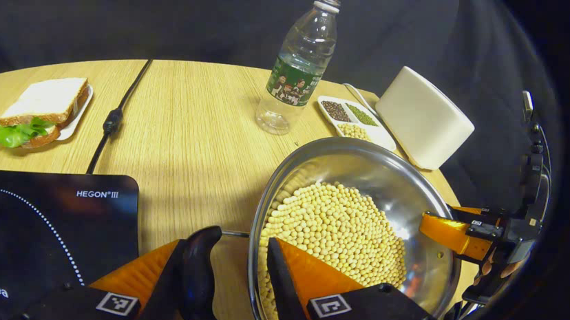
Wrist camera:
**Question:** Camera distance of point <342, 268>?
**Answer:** Relative to the camera, point <342, 268> sits at a depth of 18.4 centimeters.

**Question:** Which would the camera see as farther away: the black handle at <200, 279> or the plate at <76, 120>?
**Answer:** Depth comparison of the black handle at <200, 279> and the plate at <76, 120>: the farther is the plate.

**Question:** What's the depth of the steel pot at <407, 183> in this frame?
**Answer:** The depth of the steel pot at <407, 183> is 25.4 centimeters.

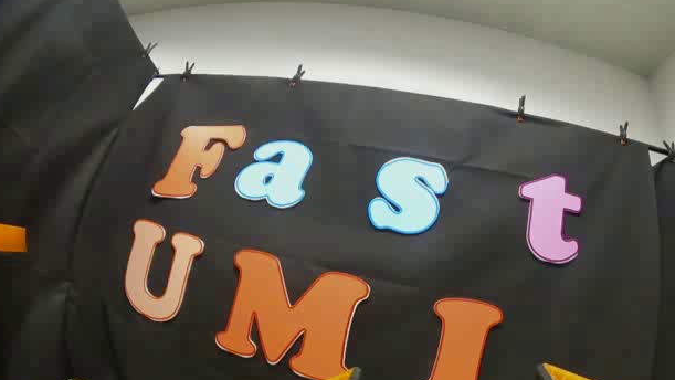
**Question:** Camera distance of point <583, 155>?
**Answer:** Relative to the camera, point <583, 155> sits at a depth of 80.5 centimeters.

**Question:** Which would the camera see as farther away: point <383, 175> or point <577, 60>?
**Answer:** Depth comparison of point <383, 175> and point <577, 60>: the farther is point <577, 60>.

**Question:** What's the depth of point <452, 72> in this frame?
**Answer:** The depth of point <452, 72> is 181.1 centimeters.

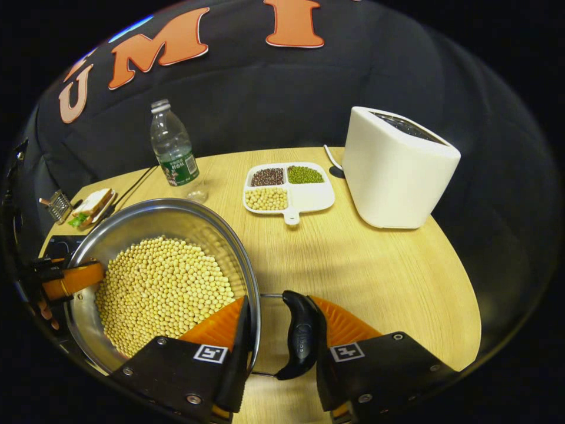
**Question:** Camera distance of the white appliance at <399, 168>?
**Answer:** Relative to the camera, the white appliance at <399, 168> sits at a depth of 20.7 centimeters.

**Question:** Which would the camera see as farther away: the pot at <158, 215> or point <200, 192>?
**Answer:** Depth comparison of the pot at <158, 215> and point <200, 192>: the farther is point <200, 192>.

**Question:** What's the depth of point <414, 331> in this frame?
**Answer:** The depth of point <414, 331> is 16.2 centimeters.

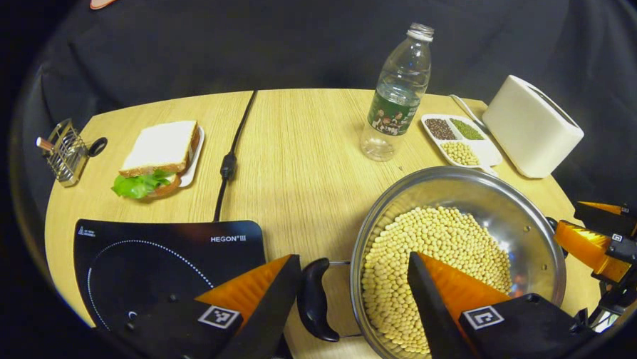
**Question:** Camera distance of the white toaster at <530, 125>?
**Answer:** Relative to the camera, the white toaster at <530, 125> sits at a depth of 27.9 centimeters.

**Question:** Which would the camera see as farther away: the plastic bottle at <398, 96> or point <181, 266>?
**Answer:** Depth comparison of the plastic bottle at <398, 96> and point <181, 266>: the farther is the plastic bottle at <398, 96>.

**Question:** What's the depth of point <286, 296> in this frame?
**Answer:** The depth of point <286, 296> is 12.0 centimeters.

